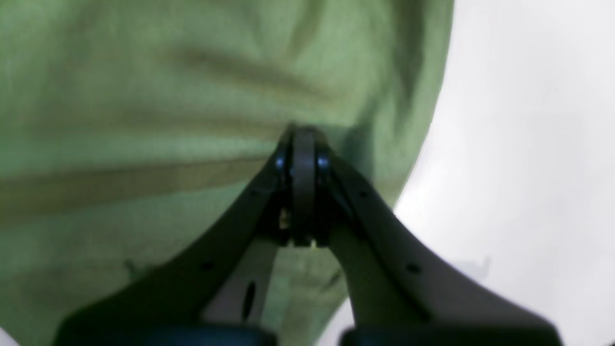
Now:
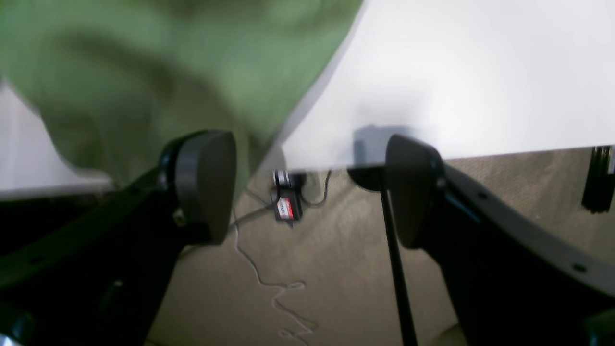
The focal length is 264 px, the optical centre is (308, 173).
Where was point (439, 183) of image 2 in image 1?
on the gripper
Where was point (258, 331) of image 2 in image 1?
out of view
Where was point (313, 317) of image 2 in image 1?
out of view
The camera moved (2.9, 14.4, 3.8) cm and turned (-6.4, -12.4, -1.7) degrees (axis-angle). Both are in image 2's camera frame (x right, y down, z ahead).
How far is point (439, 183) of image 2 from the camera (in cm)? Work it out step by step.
In image 1: it moves with the camera, so can't triangulate
Depth by eye ~ 7.1 cm
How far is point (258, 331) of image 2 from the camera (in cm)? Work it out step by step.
In image 1: out of view, so can't triangulate
Depth by eye ~ 130.5 cm
